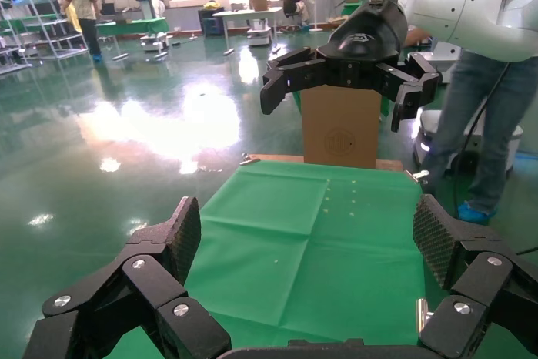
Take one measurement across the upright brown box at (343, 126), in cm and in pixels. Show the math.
Actual span ~ 37.7 cm
Endpoints: (302, 123), (378, 129)
Span in pixels = sqrt((378 - 302)**2 + (129 - 123)**2) = 76 px
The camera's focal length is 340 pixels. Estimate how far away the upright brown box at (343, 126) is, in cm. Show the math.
Depth = focal length * actual span / span in pixels = 340 * 37.7 / 76 = 168.7 cm
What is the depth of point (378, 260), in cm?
75.2
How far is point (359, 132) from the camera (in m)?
1.659
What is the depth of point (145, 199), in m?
2.228
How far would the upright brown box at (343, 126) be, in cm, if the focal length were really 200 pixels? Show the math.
Depth = focal length * actual span / span in pixels = 200 * 37.7 / 76 = 99.2 cm
